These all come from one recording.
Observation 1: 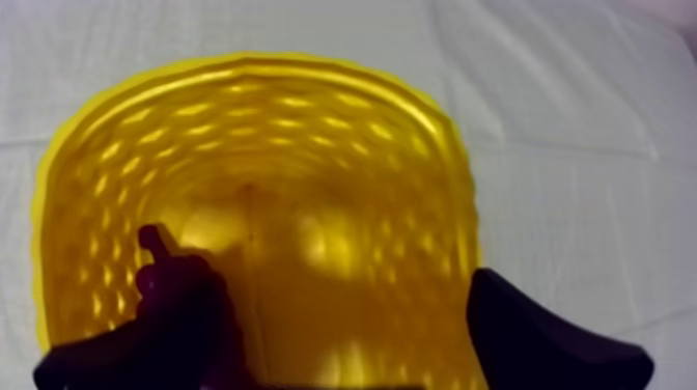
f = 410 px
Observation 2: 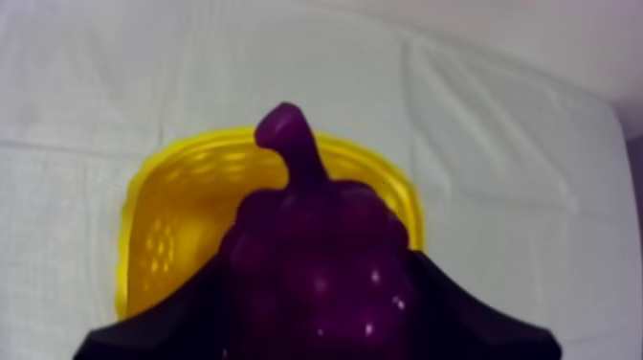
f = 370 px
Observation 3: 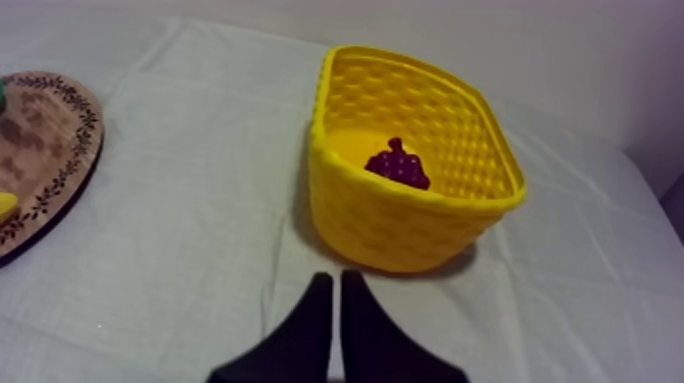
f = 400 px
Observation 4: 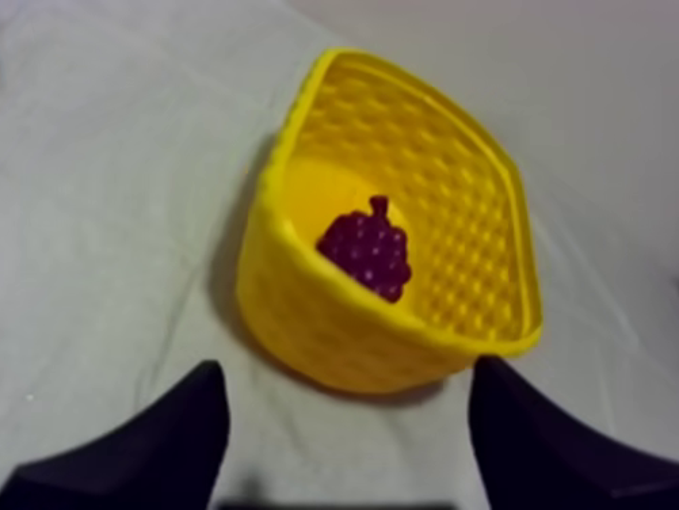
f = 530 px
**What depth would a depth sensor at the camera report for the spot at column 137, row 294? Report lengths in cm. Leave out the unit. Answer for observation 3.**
25

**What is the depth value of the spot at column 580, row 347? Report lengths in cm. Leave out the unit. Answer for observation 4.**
49

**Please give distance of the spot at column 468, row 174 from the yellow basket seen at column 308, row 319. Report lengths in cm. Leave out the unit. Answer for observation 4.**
21

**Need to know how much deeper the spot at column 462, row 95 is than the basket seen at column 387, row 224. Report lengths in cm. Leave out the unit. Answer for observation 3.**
14

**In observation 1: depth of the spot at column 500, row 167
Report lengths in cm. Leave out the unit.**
29

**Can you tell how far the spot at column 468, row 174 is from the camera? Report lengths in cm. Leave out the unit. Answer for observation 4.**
41

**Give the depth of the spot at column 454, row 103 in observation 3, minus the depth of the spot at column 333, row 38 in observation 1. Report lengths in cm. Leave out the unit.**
15

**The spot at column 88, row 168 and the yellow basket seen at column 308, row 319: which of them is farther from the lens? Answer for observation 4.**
spot at column 88, row 168

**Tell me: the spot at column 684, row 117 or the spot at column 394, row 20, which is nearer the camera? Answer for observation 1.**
spot at column 394, row 20

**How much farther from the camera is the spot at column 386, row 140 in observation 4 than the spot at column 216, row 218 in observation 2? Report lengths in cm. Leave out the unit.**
13

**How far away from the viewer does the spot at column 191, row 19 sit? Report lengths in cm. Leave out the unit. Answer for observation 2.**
34

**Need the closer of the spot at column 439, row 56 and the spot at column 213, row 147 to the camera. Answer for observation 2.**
spot at column 213, row 147

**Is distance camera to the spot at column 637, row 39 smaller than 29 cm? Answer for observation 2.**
Nope

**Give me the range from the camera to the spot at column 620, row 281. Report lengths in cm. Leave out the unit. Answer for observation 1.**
30

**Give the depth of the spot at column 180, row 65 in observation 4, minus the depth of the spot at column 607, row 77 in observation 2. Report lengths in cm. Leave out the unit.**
-6

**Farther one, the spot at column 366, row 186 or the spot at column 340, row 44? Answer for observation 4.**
spot at column 340, row 44

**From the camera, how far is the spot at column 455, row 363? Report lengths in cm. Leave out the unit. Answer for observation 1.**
18

